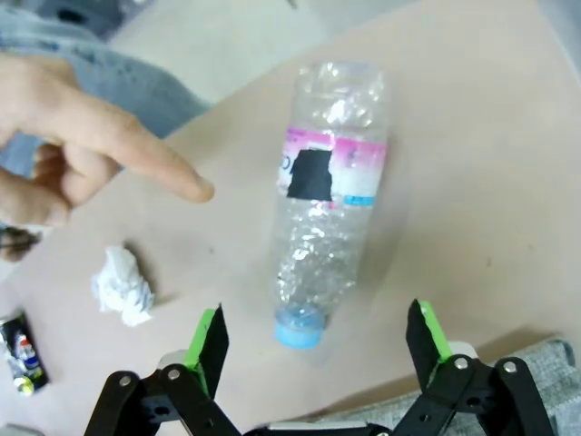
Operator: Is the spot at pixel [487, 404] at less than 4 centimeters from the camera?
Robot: No
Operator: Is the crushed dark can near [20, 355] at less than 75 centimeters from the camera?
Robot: Yes
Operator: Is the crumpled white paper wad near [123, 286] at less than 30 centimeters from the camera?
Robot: Yes
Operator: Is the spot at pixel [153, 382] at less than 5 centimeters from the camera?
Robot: No
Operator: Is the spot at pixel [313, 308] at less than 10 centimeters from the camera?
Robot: No
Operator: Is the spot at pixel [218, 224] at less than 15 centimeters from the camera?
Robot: No
